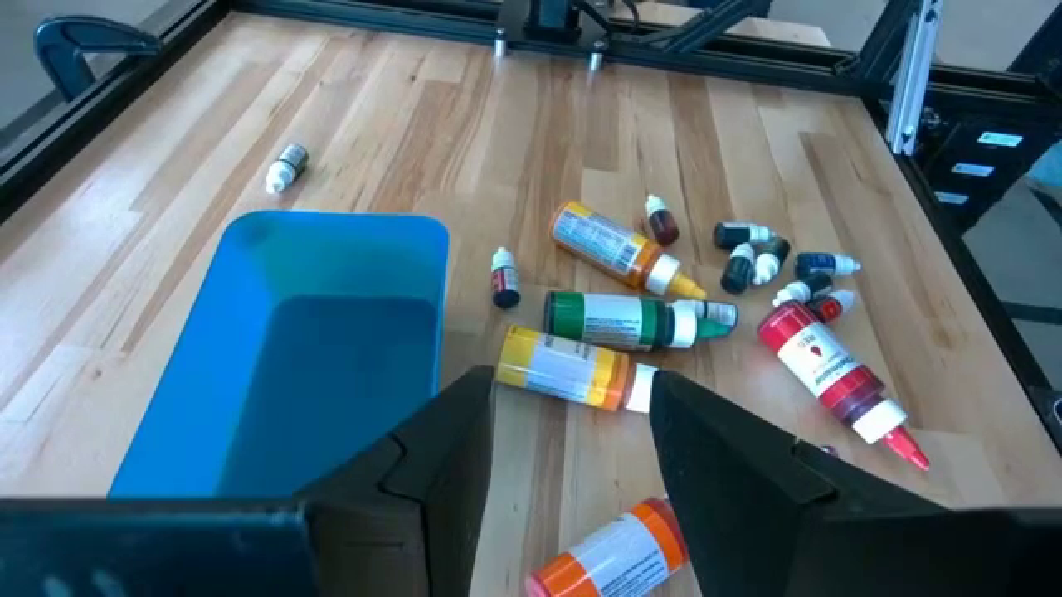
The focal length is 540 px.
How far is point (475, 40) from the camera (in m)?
0.601
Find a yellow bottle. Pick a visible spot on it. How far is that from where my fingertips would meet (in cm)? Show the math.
Where the fingertips would meet: at (584, 396), depth ≈ 11.0 cm
Yellow bottle: at (621, 251), depth ≈ 38.2 cm
Forward = object depth - fingertip depth = 38.2 - 11.0 = 27.2 cm
Right of the fingertips ≈ 5.1 cm
Down from the fingertips ≈ -5.6 cm
Total distance = √(forward² + right² + down²) = √(27.2² + 5.1² + (-5.6)²) = 28.2 cm
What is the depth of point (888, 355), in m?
0.377
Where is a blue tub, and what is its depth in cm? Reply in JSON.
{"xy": [304, 365], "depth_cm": 32.5}
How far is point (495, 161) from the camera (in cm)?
47.3
